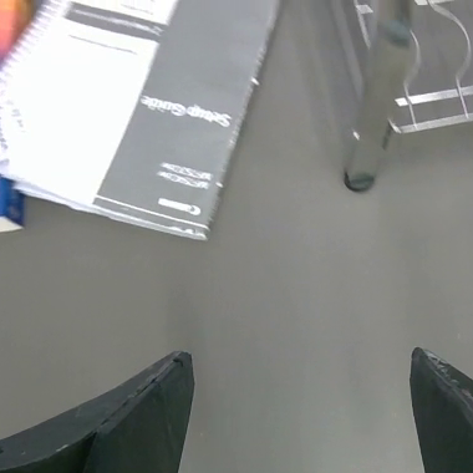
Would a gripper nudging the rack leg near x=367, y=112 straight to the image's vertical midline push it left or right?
left

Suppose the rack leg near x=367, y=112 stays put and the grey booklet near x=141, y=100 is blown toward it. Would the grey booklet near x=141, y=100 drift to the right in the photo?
yes

